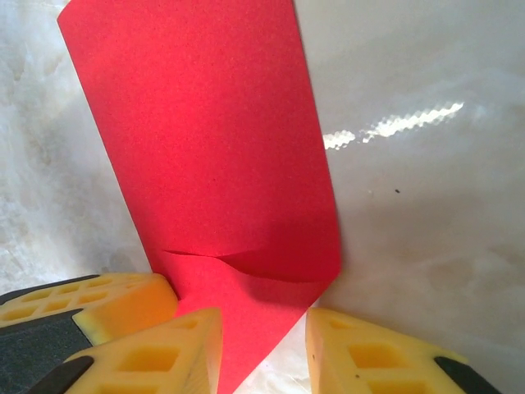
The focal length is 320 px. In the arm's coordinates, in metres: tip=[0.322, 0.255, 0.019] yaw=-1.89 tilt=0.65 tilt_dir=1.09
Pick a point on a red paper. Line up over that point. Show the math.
Red paper: at (198, 89)
Spot straight below the gripper: (283, 305)
Gap right in the image ≈ -0.030 m
Gap up in the image ≈ 0.064 m
Image right, in the arm's axes = (cos(yaw), sin(yaw)) = (cos(-1.89), sin(-1.89)) = (-0.314, -0.949)
Image up, in the arm's axes = (-sin(yaw), cos(yaw)) = (0.949, -0.314)
Move = gap right · image right + gap up · image up = -0.030 · (-0.314, -0.949) + 0.064 · (0.949, -0.314) = (0.070, 0.008) m
New position = tip + move = (0.322, 0.255) + (0.070, 0.008) = (0.392, 0.263) m
Length of the move = √(0.070² + 0.008²) = 0.070 m
Lined up to begin with (within 0.02 m)? 0.070 ≥ 0.02, so no
